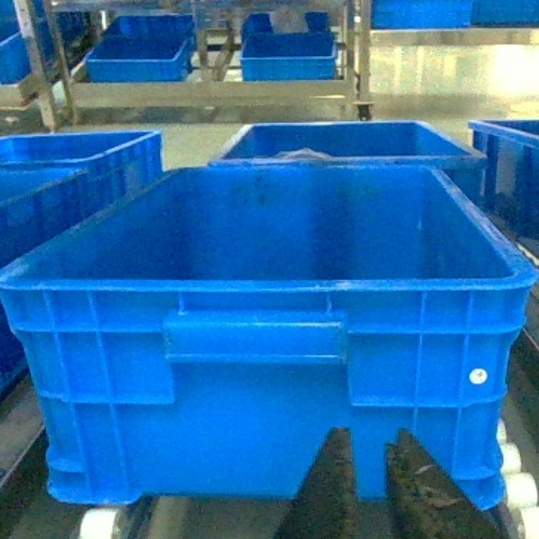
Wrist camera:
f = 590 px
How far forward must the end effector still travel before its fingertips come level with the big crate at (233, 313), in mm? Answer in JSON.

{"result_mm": 216}

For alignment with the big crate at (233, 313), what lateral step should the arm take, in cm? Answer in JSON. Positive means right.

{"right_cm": -5.5}

